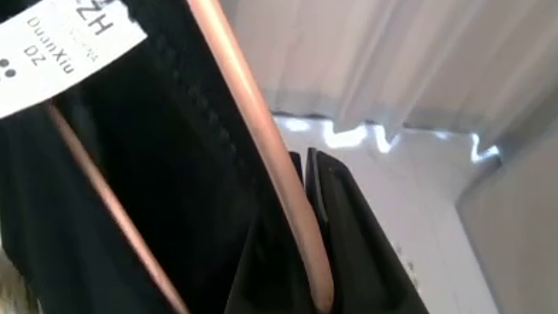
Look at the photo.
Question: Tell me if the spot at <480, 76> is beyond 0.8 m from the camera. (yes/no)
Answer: yes

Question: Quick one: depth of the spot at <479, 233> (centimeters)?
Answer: The spot at <479, 233> sits about 144.0 cm away.

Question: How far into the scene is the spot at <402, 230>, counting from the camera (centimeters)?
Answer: Close to 142.7 cm.

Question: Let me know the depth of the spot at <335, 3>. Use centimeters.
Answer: Approximately 122.9 cm.

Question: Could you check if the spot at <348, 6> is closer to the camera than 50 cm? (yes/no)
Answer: no

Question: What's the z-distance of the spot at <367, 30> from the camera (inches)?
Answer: It's about 51.6 in away.

